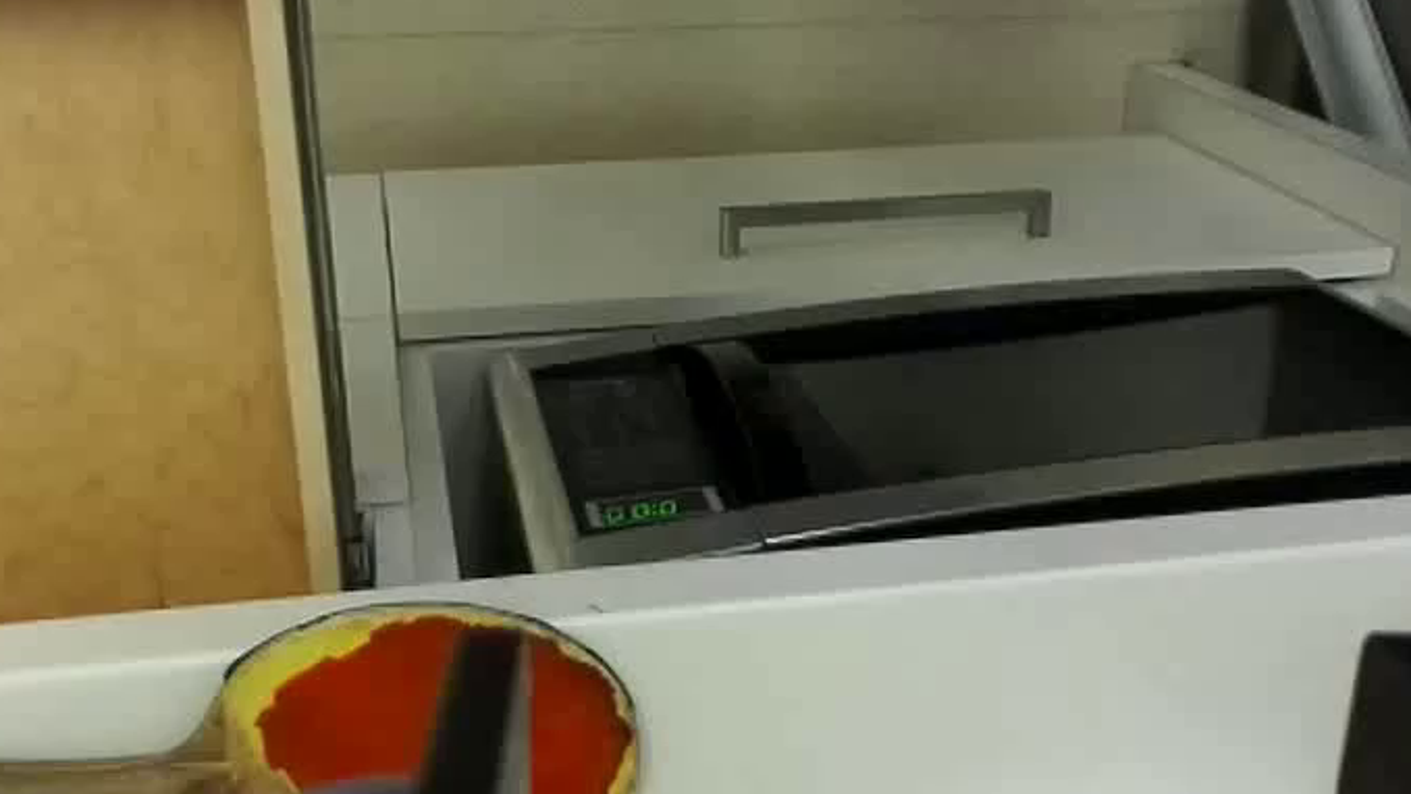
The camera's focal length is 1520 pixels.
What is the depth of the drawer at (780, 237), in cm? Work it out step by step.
Real size ≈ 67.6 cm
Edge pixels: (392, 257), (1318, 210)
Apparent size = √((1318 − 392)² + (257 − 210)²) = 927 px
Distance = focal length × real size ÷ apparent size = 1520 × 67.6 ÷ 927 = 110.8 cm
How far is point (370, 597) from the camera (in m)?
0.578
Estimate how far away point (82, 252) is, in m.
0.642
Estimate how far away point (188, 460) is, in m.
0.691
